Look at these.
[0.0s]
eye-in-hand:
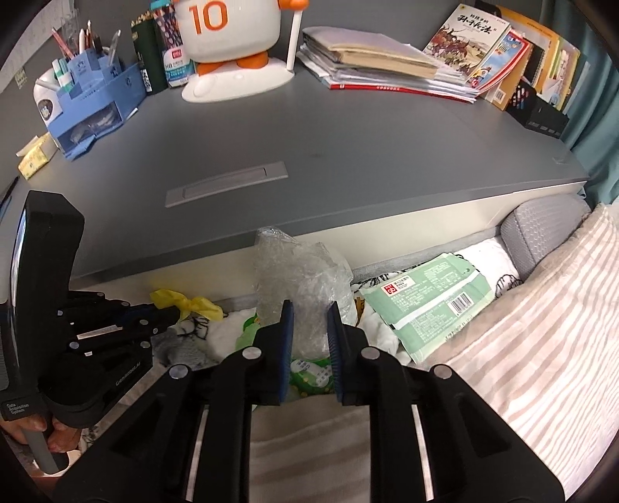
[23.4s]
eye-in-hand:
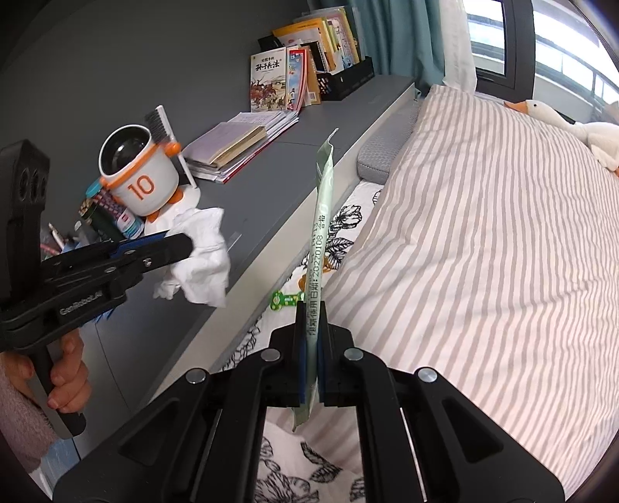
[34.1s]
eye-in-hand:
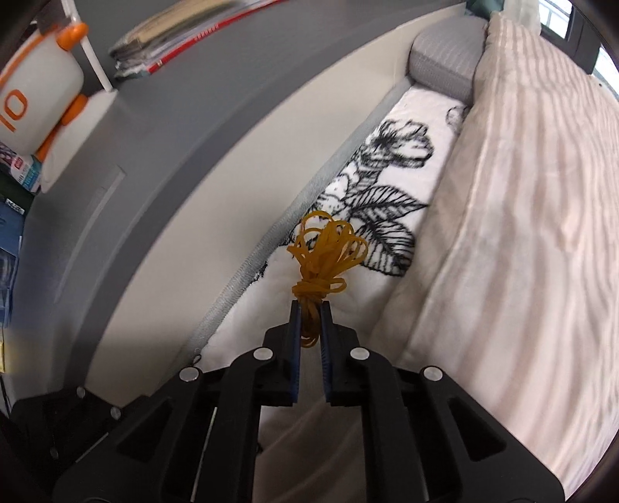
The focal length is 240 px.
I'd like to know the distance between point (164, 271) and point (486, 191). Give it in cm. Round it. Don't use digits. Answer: twenty-one centimetres
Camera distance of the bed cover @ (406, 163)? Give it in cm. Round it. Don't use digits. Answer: eighteen centimetres
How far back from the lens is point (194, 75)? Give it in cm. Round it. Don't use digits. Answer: thirteen centimetres
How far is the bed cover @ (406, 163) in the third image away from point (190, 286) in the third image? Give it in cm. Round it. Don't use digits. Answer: nineteen centimetres
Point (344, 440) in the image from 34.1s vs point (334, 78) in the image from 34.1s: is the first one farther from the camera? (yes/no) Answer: no
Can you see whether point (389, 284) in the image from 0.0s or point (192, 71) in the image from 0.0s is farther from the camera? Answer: point (192, 71) in the image from 0.0s
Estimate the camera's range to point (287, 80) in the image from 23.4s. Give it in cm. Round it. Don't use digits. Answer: fifty-seven centimetres
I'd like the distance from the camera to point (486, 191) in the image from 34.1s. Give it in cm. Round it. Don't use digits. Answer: thirteen centimetres
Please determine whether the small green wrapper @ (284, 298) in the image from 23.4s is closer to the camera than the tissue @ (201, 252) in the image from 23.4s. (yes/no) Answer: no
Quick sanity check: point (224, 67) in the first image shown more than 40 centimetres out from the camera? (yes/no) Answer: no
